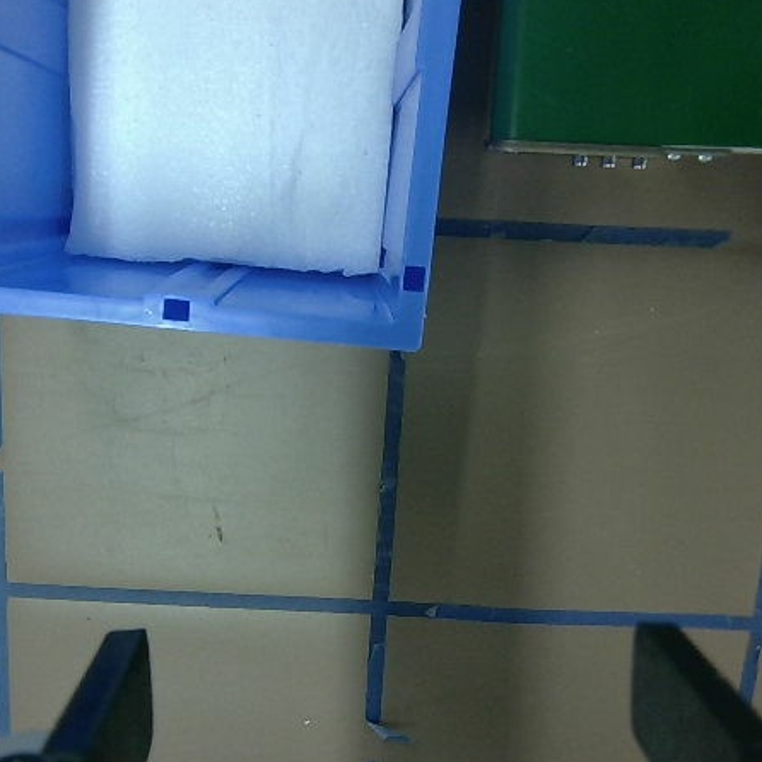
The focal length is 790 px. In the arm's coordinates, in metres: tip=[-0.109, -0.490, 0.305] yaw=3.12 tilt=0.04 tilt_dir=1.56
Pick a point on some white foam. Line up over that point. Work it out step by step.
White foam: at (229, 70)
Going straight down, the gripper lands at: (348, 380)
Error right in the image ~ -0.058 m
Error up in the image ~ 0.168 m
Image right, in the arm's axes = (cos(yaw), sin(yaw)) = (cos(3.12), sin(3.12)) = (-1.000, 0.022)
Image up, in the arm's axes = (-sin(yaw), cos(yaw)) = (-0.022, -1.000)
Move = error right * image right + error up * image up = -0.058 * (-1.000, 0.022) + 0.168 * (-0.022, -1.000) = (0.054, -0.169) m
New position = tip + move = (-0.109, -0.490) + (0.054, -0.169) = (-0.055, -0.659) m
Length of the move = sqrt(0.054**2 + (-0.169)**2) = 0.177 m
Lined up to begin with (within 0.02 m)? 0.177 >= 0.02, so no
